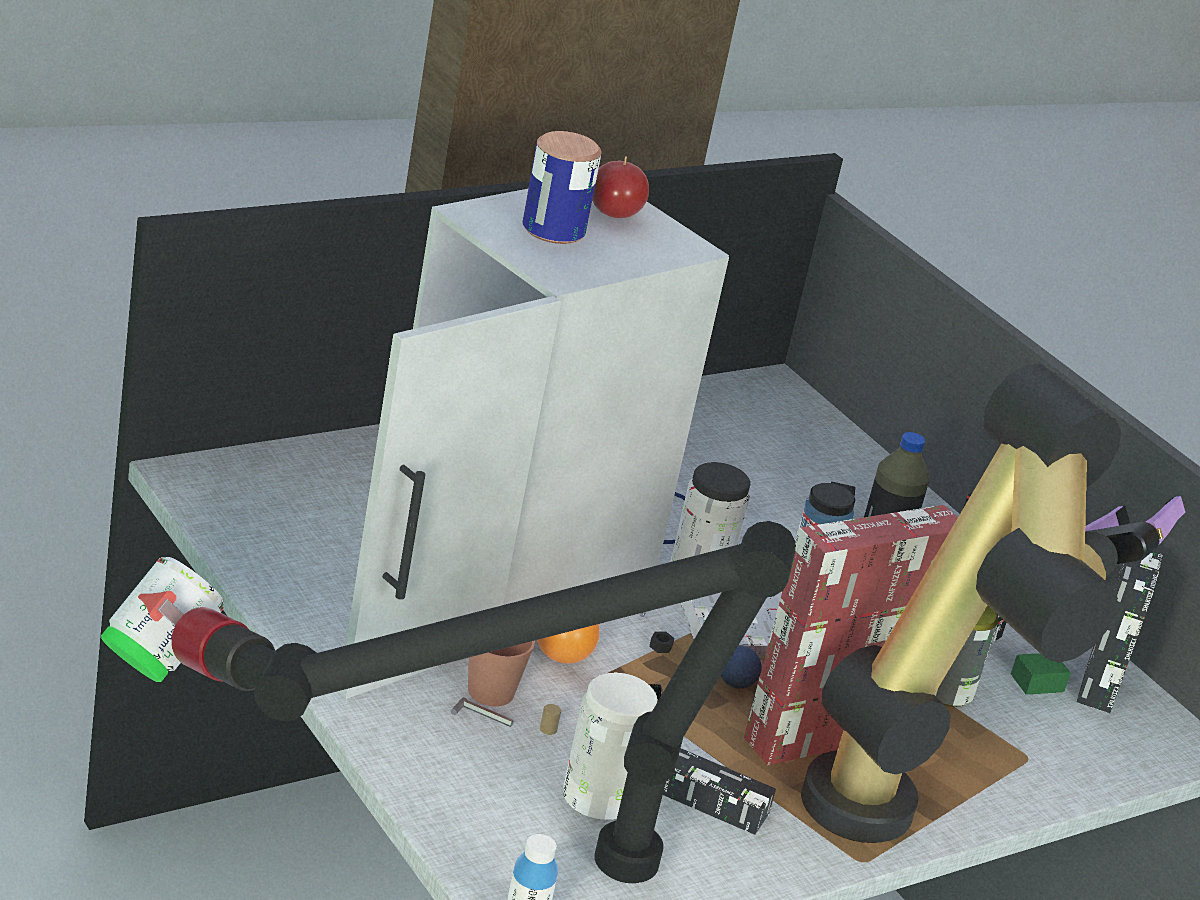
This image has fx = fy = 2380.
From the viewpoint of this shot, is the jar near (x=604, y=743) under 100 centimetres away?
No.
Quick one: the can near (x=561, y=187) or the point at (x=1099, y=159), which is farther out from the camera?
point at (x=1099, y=159)
How much distance separates the camera from the box near (x=836, y=619) in centimetres? Number only.
265
Report the depth value at the point at (x=175, y=583). Report lengths in centimetres. Number only.
248
How far is the jar near (x=604, y=743) to the can near (x=561, y=187) in centimetres? Number only.
63
Next, the distance between the box near (x=836, y=619) and the point at (x=970, y=519). Report lengths in centimetres. Number only.
21
